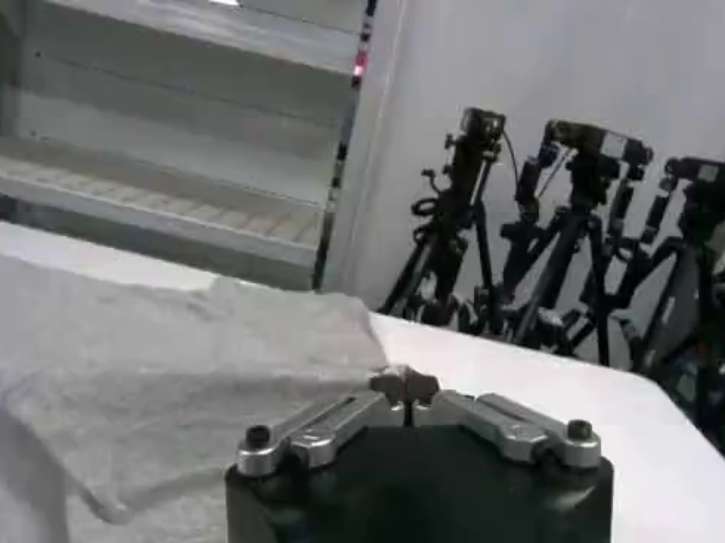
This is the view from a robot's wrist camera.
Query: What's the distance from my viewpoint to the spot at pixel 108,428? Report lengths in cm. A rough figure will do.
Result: approximately 32 cm
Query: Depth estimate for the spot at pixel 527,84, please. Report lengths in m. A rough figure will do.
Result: approximately 1.32 m
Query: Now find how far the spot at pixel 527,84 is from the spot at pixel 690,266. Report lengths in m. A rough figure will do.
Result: approximately 0.64 m
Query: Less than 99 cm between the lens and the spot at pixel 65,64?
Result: nope
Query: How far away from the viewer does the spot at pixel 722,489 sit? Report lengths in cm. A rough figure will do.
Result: approximately 38 cm
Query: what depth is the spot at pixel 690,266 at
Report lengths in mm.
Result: approximately 1025 mm
